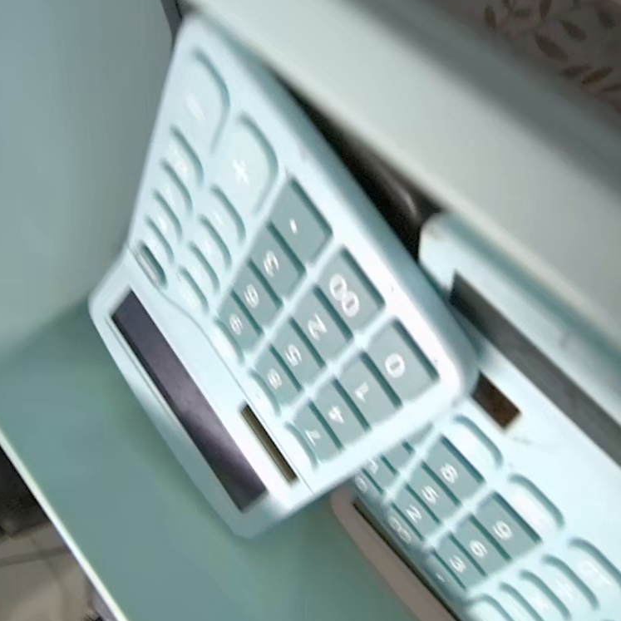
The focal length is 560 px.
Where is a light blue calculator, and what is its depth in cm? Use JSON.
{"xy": [288, 343], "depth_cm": 17.3}
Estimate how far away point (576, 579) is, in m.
0.157
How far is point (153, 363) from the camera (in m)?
0.234
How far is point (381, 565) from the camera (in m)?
0.249
